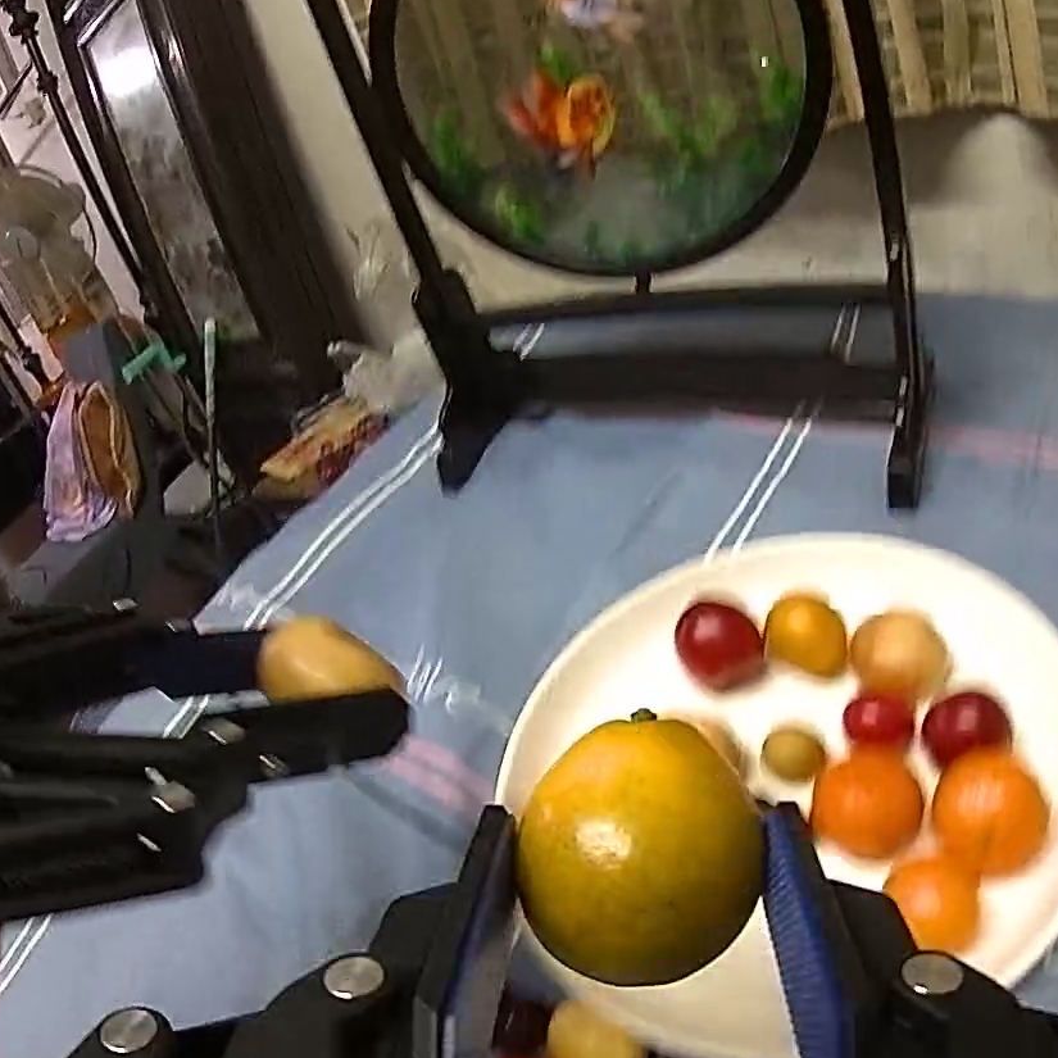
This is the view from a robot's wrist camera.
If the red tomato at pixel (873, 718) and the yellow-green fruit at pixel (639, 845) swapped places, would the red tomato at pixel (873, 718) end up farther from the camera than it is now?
no
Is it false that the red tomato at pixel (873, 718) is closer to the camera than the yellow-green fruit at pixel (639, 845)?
yes
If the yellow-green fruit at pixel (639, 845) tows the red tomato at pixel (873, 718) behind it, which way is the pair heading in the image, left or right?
left
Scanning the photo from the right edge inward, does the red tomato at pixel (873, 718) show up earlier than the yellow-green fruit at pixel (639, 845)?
yes
